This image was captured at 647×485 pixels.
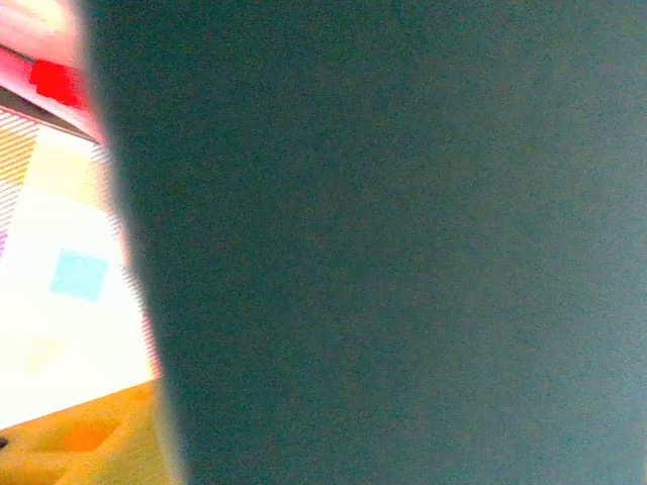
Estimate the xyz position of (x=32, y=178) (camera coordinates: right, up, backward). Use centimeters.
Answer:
(-51.2, 11.8, -70.5)

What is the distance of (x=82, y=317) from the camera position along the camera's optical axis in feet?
2.480

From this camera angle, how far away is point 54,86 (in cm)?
29.0

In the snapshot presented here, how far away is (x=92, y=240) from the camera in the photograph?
0.742 metres

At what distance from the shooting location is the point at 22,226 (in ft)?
2.334

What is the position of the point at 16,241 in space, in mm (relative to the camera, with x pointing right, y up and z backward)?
(-547, 4, -712)

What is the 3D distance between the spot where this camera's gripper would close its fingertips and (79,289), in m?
0.800

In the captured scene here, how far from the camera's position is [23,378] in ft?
2.449

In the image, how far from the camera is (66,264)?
0.737 m

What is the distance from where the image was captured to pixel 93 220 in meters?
0.738

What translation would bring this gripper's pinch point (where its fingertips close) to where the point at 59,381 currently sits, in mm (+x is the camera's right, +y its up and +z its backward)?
(-505, -231, -669)

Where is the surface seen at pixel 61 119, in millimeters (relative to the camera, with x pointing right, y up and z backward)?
(-253, 122, -386)

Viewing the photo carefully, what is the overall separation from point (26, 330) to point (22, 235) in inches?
7.06

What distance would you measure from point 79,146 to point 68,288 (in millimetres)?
266

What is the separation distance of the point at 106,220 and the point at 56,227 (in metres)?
0.088

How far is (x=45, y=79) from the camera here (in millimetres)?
288

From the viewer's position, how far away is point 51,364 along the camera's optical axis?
2.474 feet

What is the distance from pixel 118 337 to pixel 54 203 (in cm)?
28.0

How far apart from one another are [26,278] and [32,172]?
19.5 centimetres

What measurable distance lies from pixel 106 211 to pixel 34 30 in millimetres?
586
